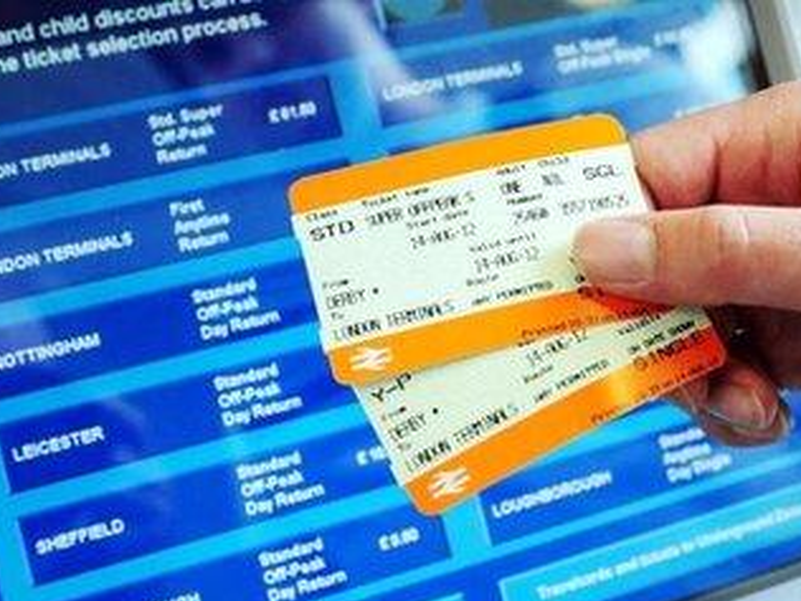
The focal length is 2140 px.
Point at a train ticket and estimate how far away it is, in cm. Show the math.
Location: (462, 244)
Endpoints: (315, 300), (637, 181)
Apparent size = √((637 − 315)² + (300 − 181)²) = 343 px
Real size ≈ 8.4 cm
Distance = focal length × real size ÷ apparent size = 2140 × 8.4 ÷ 343 = 52.4 cm
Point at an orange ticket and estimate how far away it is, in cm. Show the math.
Location: (528, 401)
Endpoints: (386, 450), (716, 333)
Apparent size = √((716 − 386)² + (450 − 333)²) = 350 px
Real size ≈ 8.6 cm
Distance = focal length × real size ÷ apparent size = 2140 × 8.6 ÷ 350 = 52.6 cm
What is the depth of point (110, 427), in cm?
58.8
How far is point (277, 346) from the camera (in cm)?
60.9
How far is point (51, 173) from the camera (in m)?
0.59
